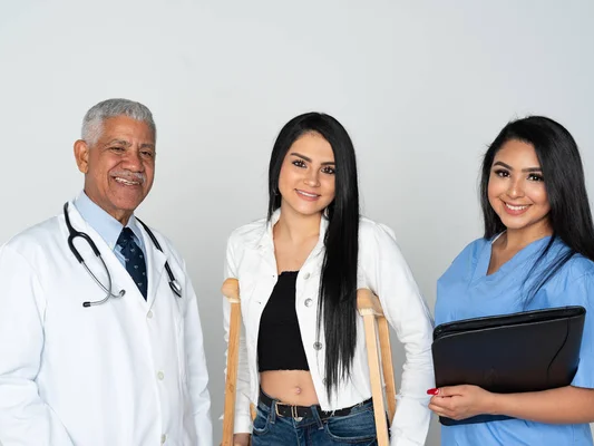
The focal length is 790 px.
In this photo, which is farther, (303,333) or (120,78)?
(120,78)

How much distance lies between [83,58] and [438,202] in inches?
92.6

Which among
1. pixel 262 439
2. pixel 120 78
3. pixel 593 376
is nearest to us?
pixel 593 376

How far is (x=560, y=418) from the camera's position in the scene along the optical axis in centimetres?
264

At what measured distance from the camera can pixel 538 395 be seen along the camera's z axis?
8.65 feet

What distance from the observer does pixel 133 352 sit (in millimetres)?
2831

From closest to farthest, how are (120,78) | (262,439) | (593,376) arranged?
(593,376), (262,439), (120,78)

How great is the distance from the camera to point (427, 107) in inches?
194

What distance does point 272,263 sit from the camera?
317 cm

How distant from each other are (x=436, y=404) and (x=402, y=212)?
2369mm

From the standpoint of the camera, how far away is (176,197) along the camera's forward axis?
16.0 feet

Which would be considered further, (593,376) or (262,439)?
(262,439)

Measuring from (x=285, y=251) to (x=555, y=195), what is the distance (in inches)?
42.7

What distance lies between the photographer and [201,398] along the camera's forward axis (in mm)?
3270

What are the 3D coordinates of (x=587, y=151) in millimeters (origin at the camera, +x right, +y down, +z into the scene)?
(1840, -455, 4988)

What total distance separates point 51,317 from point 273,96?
259cm

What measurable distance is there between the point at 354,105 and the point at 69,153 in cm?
178

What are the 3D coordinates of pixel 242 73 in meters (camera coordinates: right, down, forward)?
(-0.34, -0.93, 4.91)

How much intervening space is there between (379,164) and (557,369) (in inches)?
97.9

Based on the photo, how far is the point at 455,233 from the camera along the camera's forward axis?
497 centimetres

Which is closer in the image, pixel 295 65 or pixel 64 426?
pixel 64 426

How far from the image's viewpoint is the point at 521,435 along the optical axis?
276cm

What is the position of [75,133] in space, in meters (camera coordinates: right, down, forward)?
(-1.34, -0.54, 4.79)
